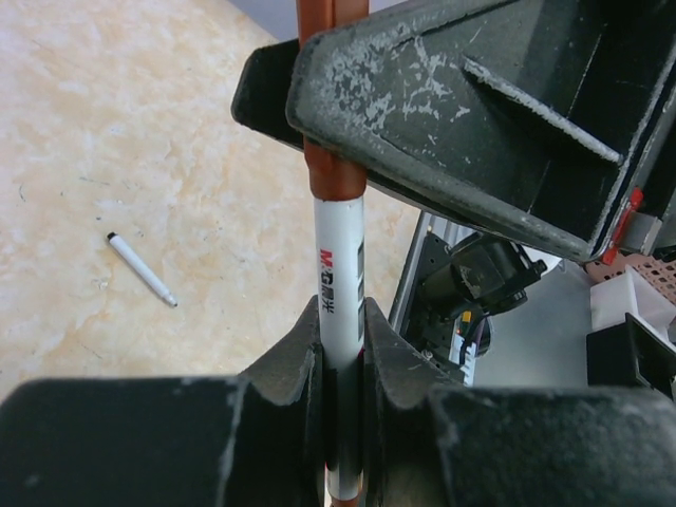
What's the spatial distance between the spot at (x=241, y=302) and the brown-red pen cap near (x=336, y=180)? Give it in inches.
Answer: Looks like 13.5 inches.
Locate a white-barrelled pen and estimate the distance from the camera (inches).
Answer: (x=340, y=306), 3.5 inches
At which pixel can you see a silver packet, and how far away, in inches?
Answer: No silver packet in view, so I can't say.
